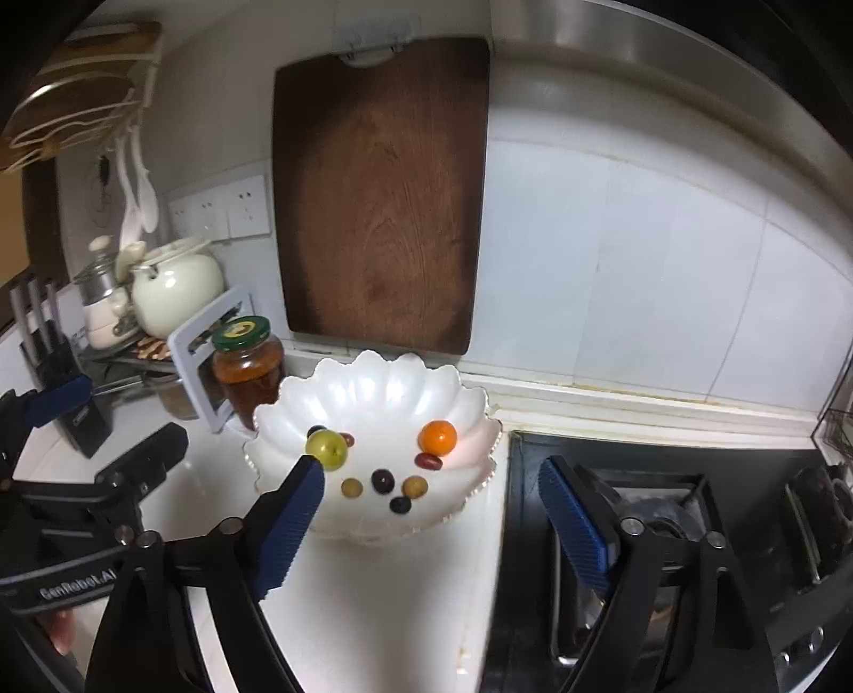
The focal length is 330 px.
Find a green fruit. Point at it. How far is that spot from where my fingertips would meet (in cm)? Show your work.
Where the fingertips would meet: pixel (434, 457), depth ≈ 12.9 cm
Green fruit: pixel (327, 446), depth ≈ 34.2 cm
Ahead = object depth − fingertip depth = 34.2 − 12.9 = 21.3 cm
Right of the fingertips ≈ -11.6 cm
Down from the fingertips ≈ 5.1 cm
Distance = √(ahead² + right² + down²) = √(21.3² + (-11.6)² + 5.1²) = 24.8 cm
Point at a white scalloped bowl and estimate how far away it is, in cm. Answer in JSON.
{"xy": [371, 398], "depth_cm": 45.2}
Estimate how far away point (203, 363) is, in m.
0.36
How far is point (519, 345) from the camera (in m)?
0.43
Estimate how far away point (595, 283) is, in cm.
35.8
